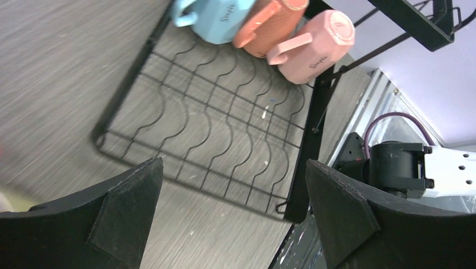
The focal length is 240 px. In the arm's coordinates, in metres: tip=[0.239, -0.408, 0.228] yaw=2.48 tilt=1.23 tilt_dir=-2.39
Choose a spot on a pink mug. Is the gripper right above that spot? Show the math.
Pink mug: pixel (306, 54)
Spot straight below the gripper: (174, 193)
Error right in the picture ~ 0.166 m
Error up in the picture ~ 0.207 m
Picture right, in the arm's axes = (cos(yaw), sin(yaw)) = (cos(2.48), sin(2.48)) = (-0.789, 0.614)
Picture up, in the arm's axes = (-sin(yaw), cos(yaw)) = (-0.614, -0.789)
Move = error right * picture right + error up * picture up = 0.166 * (-0.789, 0.614) + 0.207 * (-0.614, -0.789) = (-0.258, -0.061) m
Target = tip + move = (0.239, -0.408) + (-0.258, -0.061) = (-0.019, -0.469) m
Length of the move = sqrt((-0.258)**2 + (-0.061)**2) = 0.265 m
Lined up (within 0.02 m)? 0.265 >= 0.02, so no
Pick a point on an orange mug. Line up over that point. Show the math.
Orange mug: pixel (275, 16)
Spot straight below the gripper: (174, 193)
Error right in the picture ~ 0.100 m
Error up in the picture ~ 0.236 m
Picture right, in the arm's axes = (cos(yaw), sin(yaw)) = (cos(2.48), sin(2.48)) = (-0.789, 0.614)
Picture up, in the arm's axes = (-sin(yaw), cos(yaw)) = (-0.614, -0.789)
Move = error right * picture right + error up * picture up = 0.100 * (-0.789, 0.614) + 0.236 * (-0.614, -0.789) = (-0.224, -0.125) m
Target = tip + move = (0.239, -0.408) + (-0.224, -0.125) = (0.015, -0.533) m
Length of the move = sqrt((-0.224)**2 + (-0.125)**2) = 0.257 m
Lined up before the move (within 0.02 m)? 0.257 >= 0.02, so no
